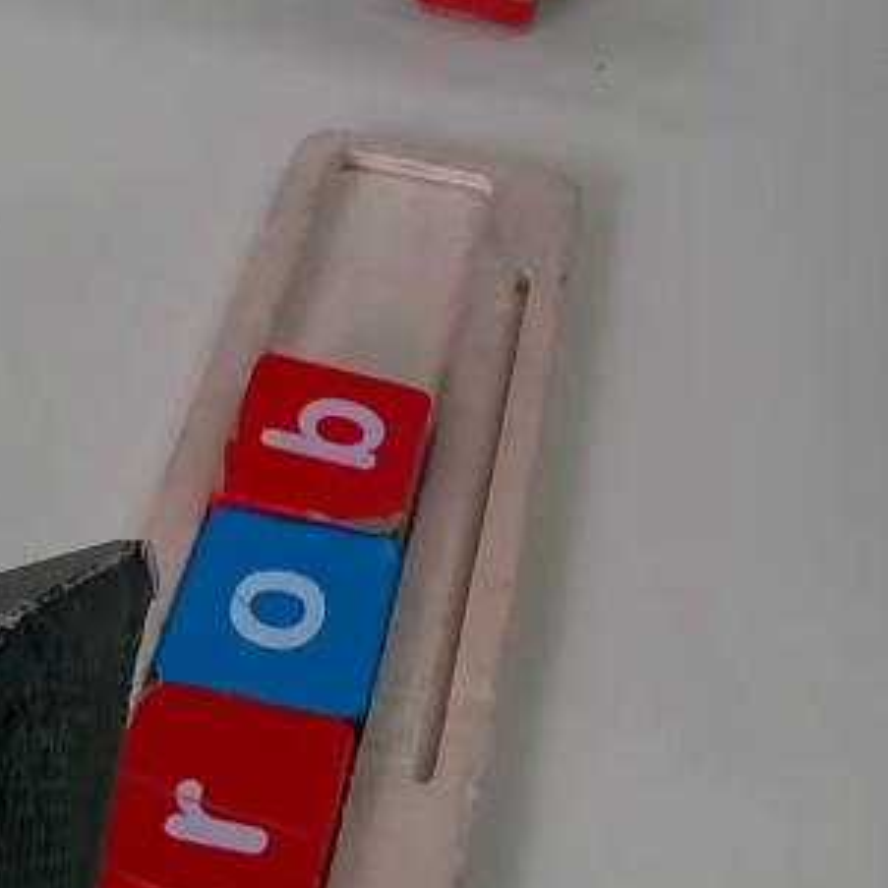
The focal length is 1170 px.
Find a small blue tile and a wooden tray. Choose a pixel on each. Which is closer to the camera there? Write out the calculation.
Small blue tile: at (281, 609), depth ≈ 17.1 cm
Wooden tray: at (405, 264), depth ≈ 22.3 cm
Depths: 17.1 < 22.3
Closer to the camera: small blue tile
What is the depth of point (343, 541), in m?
0.179
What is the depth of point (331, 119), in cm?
24.6
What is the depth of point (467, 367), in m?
0.210
